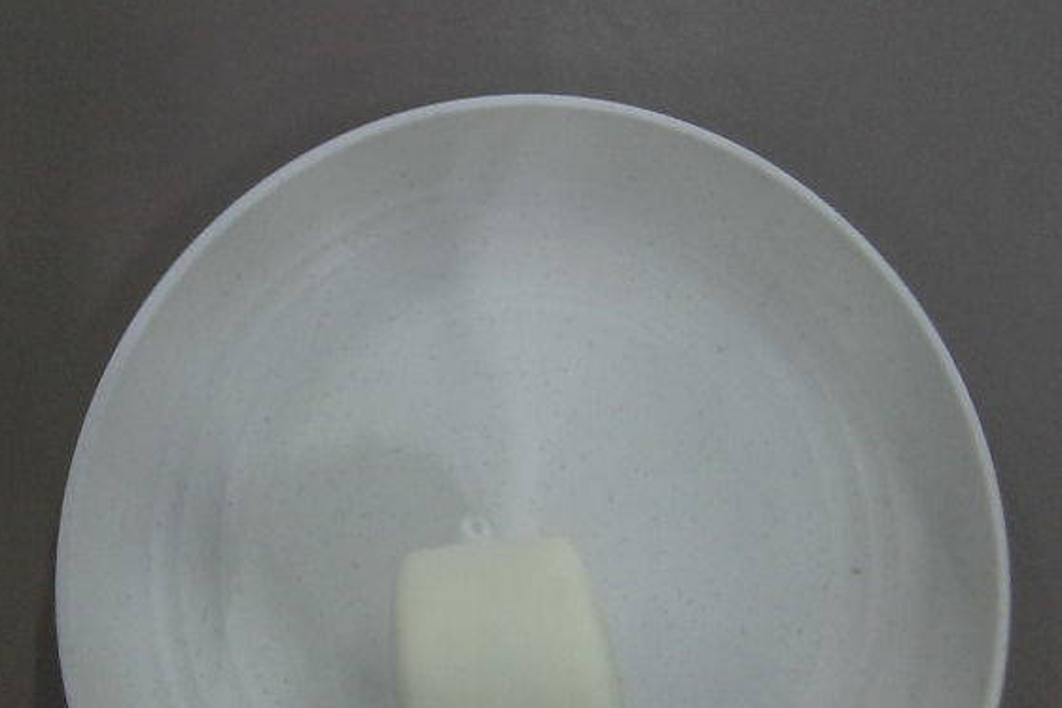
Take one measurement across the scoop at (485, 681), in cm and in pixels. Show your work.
Physical size ≈ 3.1 cm
Edge pixels: (395, 688), (616, 672)
Size in the image = √((616 − 395)² + (688 − 672)²) = 222 px
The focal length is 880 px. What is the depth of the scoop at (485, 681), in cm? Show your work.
Distance = focal length × physical size / size in the image = 880 × 3.1 / 222 = 12.3 cm
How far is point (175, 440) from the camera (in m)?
0.190
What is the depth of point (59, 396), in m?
0.202
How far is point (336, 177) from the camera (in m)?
0.195
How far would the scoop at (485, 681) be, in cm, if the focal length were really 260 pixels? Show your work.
Distance = focal length × physical size / size in the image = 260 × 3.1 / 222 = 3.6 cm
